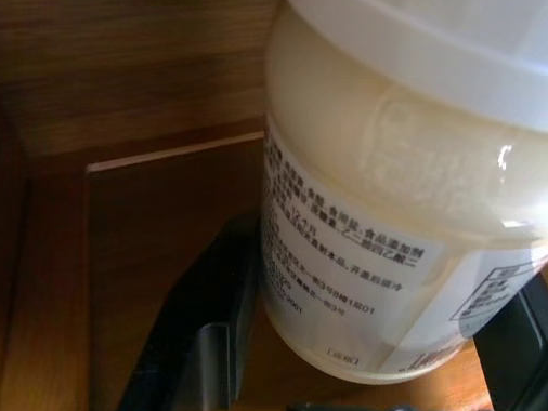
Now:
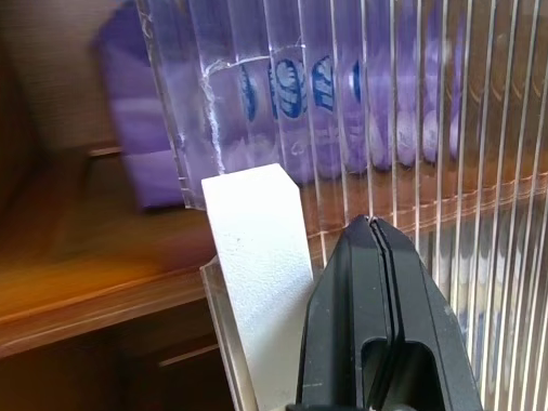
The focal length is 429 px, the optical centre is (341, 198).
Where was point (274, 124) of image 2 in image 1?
out of view
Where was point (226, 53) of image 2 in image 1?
out of view
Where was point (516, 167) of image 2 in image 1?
out of view
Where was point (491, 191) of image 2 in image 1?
out of view
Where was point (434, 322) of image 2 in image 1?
on the gripper
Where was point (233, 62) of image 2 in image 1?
out of view
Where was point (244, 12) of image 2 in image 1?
out of view
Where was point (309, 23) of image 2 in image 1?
out of view
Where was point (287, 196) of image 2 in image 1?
out of view
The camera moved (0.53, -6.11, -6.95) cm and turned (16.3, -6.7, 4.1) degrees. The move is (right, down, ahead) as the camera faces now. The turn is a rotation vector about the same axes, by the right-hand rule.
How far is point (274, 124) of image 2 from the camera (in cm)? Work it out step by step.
In image 1: out of view, so can't triangulate
Depth by eye ~ 12.7 cm
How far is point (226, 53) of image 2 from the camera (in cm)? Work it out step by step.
In image 1: out of view, so can't triangulate
Depth by eye ~ 11.7 cm
